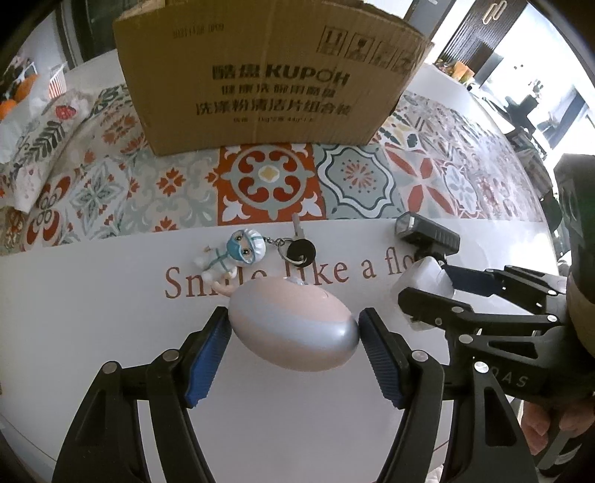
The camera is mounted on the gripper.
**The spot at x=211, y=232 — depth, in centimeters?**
17.4

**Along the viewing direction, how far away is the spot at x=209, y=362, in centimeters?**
8.2

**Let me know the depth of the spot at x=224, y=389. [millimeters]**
140

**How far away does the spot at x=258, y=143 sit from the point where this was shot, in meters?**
0.209

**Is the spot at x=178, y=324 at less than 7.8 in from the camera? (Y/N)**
Y

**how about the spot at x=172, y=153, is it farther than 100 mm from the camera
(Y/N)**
Y

